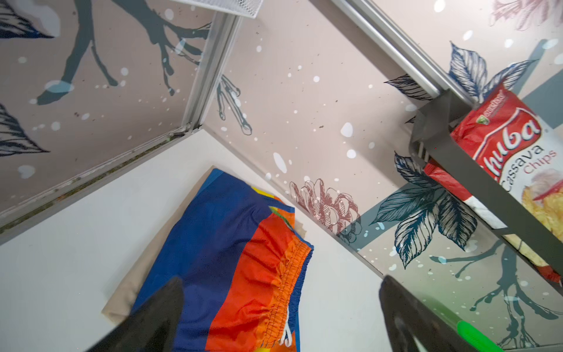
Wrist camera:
Input: What's the range from the camera to the point at (398, 236)?
Output: 58.0 cm from the camera.
Input: What's the range from the camera to the point at (116, 249)?
Output: 30.2 cm from the camera.
Input: What's the range from the camera to the point at (132, 330)?
Output: 6.5 cm from the camera.
Input: What's the range from the camera to the point at (102, 259)?
Output: 28.7 cm from the camera.
Input: What's the range from the camera to the point at (166, 174)?
Output: 41.4 cm from the camera.
Input: What's the range from the camera to the point at (325, 167)?
Output: 54.8 cm from the camera.
Input: Give me the depth of the point at (136, 331).
Output: The camera is 6.6 cm from the point at (136, 331).
